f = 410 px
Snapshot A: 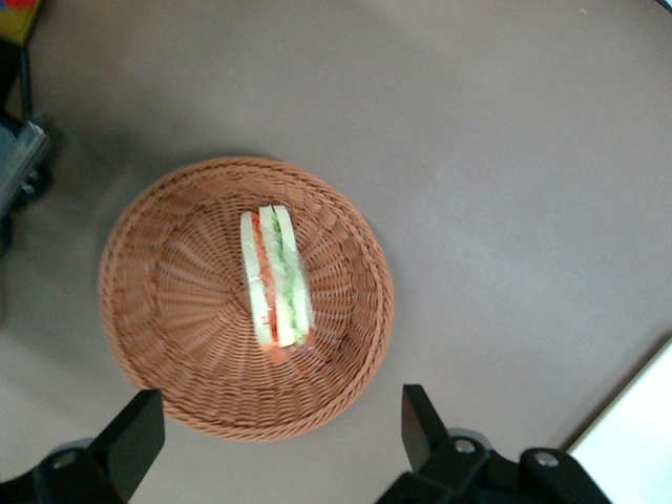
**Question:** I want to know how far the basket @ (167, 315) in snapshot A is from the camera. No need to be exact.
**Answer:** 45 cm

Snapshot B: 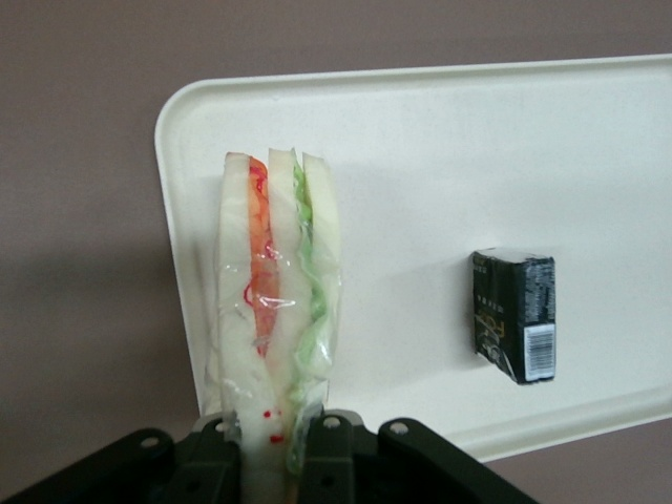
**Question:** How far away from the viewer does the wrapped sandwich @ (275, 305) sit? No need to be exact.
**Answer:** 14 cm

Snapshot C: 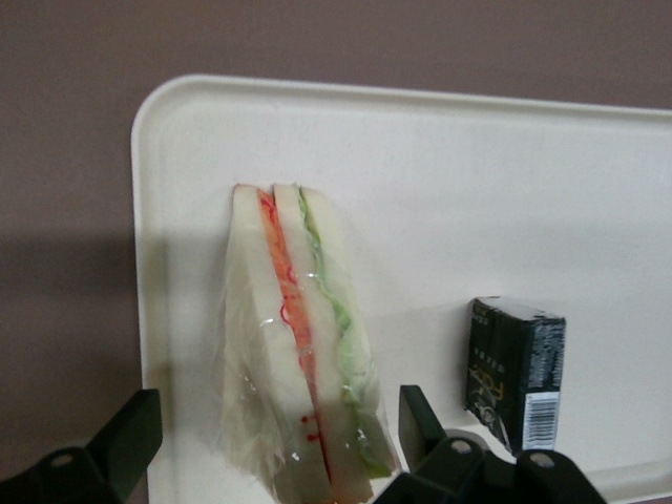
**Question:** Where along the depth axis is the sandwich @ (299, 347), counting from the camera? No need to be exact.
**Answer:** 16 cm

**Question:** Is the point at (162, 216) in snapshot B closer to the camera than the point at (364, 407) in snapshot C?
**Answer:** no

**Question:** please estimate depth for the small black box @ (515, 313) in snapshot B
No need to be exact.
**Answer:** 24 cm

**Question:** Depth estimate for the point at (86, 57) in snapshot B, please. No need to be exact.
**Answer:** 23 cm

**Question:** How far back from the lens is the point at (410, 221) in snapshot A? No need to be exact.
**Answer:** 44 cm

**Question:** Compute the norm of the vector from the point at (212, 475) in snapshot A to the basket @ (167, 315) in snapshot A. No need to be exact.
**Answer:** 21 cm

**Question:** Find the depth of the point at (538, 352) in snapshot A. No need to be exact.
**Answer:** 47 cm

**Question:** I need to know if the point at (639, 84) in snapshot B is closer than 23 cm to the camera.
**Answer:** no

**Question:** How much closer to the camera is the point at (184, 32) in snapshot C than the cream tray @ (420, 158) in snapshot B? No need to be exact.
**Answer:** 6 cm

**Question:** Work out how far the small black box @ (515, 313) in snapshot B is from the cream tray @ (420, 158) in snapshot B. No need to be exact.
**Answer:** 12 cm

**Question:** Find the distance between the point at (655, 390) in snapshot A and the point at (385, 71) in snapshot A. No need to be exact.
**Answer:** 47 cm

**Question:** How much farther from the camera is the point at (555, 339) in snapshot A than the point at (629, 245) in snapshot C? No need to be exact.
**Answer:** 18 cm

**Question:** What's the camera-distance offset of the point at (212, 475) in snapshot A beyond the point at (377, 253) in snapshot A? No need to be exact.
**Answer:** 11 cm

